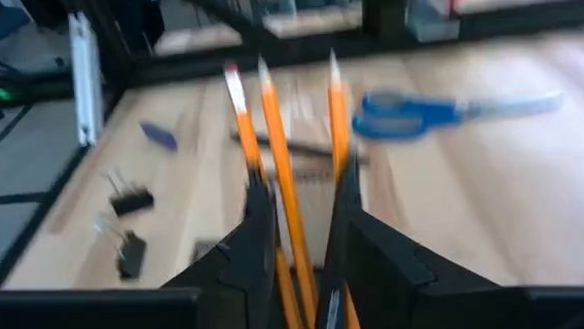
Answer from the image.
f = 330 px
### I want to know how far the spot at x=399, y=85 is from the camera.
377 mm

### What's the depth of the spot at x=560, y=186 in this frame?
255 mm

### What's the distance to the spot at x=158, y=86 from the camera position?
452 mm

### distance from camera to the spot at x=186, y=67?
454 mm

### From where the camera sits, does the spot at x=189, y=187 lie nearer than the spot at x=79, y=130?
yes

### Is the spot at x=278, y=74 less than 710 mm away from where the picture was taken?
yes

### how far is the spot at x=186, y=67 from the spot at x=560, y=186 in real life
426 mm

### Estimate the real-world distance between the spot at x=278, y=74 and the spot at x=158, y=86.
166 mm

